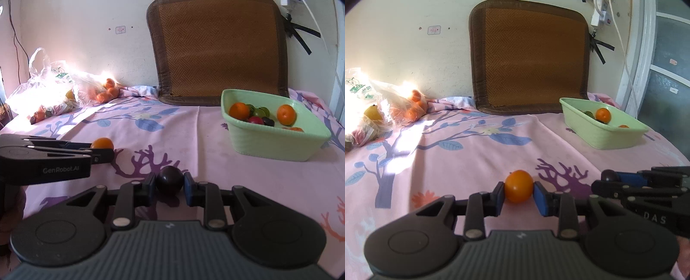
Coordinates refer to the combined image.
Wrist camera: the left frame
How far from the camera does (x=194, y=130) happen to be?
25.6cm

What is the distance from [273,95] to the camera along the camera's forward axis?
10.62 inches

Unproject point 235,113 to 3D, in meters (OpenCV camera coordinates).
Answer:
(0.114, -0.042, 0.256)

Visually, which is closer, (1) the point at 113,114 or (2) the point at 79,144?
(2) the point at 79,144

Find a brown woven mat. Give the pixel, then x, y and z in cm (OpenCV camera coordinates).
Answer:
(218,51), at (13.0, -22.7, 36.5)

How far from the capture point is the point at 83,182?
16.9 centimetres

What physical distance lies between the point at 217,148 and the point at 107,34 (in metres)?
0.461

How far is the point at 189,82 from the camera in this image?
0.432 metres

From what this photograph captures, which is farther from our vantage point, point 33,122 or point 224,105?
point 33,122

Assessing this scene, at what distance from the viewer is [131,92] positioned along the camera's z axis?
1.514 feet

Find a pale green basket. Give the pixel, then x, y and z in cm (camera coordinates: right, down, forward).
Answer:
(280, 146), at (13.9, 1.0, 16.5)

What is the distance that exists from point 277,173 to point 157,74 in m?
0.398

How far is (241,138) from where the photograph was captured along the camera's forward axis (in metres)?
0.182

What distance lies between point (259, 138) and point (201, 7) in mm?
366

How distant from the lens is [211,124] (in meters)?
0.276

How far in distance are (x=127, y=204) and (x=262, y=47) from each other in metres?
0.463

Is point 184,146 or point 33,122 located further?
point 33,122

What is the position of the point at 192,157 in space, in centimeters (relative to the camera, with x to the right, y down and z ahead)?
(3.0, 2.4, 20.2)

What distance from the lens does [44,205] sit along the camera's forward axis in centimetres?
13.5
